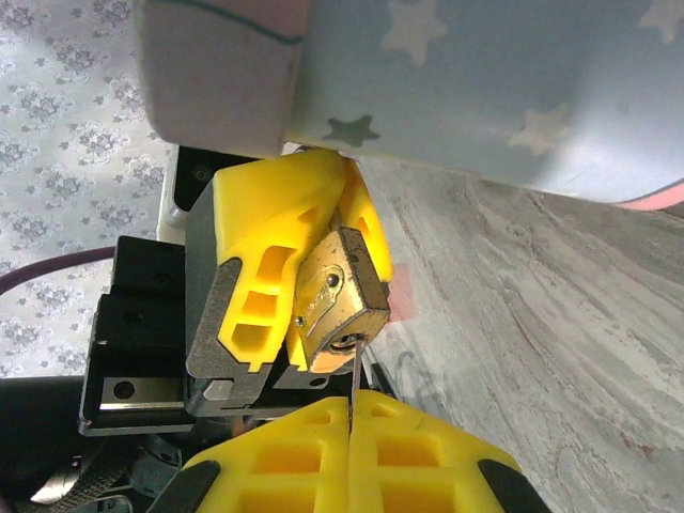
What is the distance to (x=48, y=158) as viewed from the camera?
624 millimetres

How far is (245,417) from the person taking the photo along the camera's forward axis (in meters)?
0.14

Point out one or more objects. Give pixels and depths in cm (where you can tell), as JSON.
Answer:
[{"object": "padlock", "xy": [337, 294], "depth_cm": 9.9}, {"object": "key", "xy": [355, 372]}]

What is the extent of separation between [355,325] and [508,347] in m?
0.13

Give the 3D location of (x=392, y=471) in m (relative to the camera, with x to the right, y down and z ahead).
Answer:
(0.007, 0.031, 0.061)

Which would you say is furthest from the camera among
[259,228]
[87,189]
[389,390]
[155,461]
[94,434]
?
[87,189]

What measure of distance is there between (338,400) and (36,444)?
14.8 cm

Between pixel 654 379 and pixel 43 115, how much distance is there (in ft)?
2.50

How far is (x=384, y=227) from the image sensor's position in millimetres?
402

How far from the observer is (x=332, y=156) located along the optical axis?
0.368 feet

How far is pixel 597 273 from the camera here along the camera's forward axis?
5.10 inches

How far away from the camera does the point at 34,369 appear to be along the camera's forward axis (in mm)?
705

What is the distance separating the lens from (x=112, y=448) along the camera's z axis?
183mm

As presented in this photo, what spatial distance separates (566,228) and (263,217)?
10.3 centimetres

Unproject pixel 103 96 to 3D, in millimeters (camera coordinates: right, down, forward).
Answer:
(-357, -239, 615)

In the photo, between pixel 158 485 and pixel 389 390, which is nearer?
pixel 158 485

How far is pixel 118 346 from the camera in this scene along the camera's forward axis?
13.3 centimetres

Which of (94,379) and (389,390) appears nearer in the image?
(94,379)
